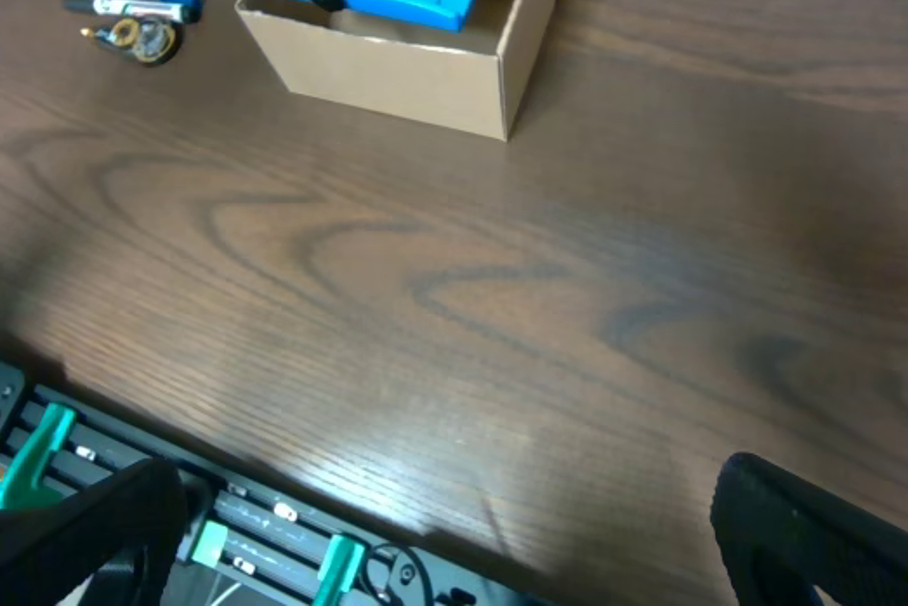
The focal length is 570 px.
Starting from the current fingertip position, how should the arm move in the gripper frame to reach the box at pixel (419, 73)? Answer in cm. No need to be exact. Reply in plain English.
2 centimetres left, 5 centimetres up and 34 centimetres forward, relative to the hand.
